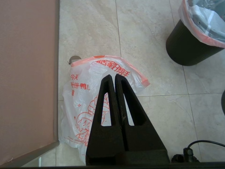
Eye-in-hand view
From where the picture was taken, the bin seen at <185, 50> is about 681 millimeters away.
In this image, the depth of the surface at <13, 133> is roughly 323 millimeters.
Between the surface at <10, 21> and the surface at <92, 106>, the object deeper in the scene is the surface at <92, 106>.
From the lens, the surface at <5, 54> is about 311 millimeters away.
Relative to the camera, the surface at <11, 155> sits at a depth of 310 millimeters.
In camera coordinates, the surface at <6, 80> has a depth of 307 millimeters.
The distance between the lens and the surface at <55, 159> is 603 millimeters.
